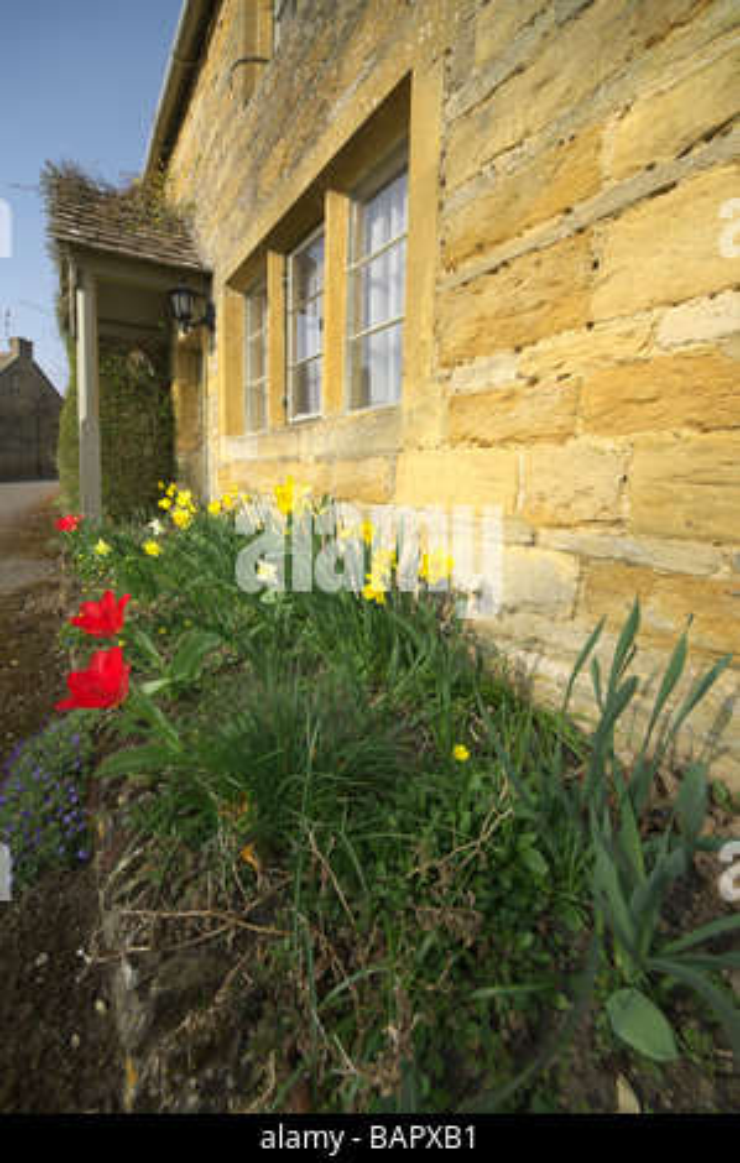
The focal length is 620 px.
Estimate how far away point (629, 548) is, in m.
1.382
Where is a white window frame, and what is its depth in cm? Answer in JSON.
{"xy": [362, 263], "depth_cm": 245.7}
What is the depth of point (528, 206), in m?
1.519
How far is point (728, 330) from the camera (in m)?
1.198
